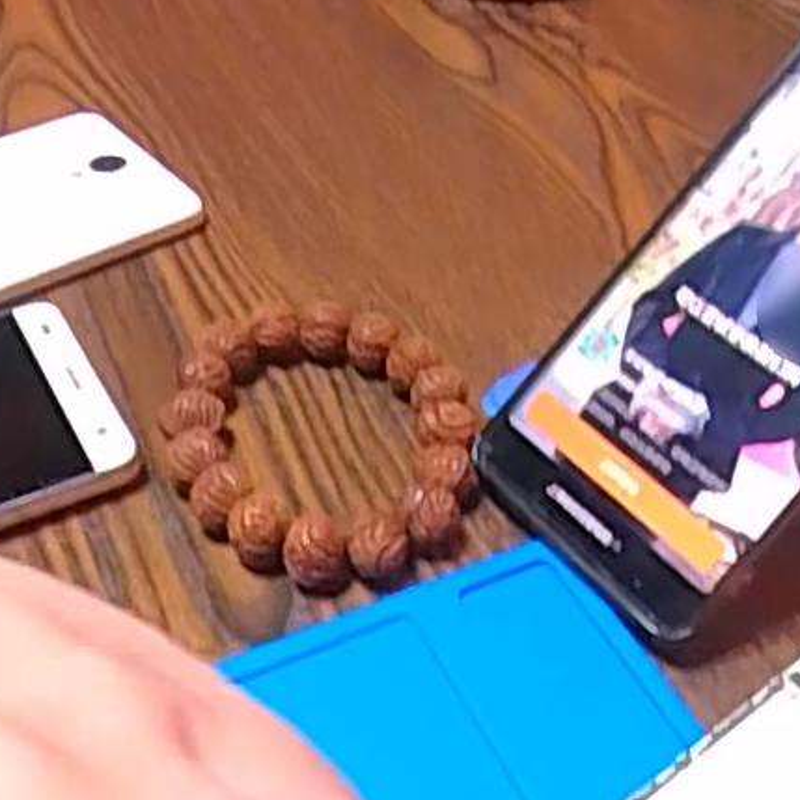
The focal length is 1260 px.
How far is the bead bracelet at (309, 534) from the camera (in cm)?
32.3
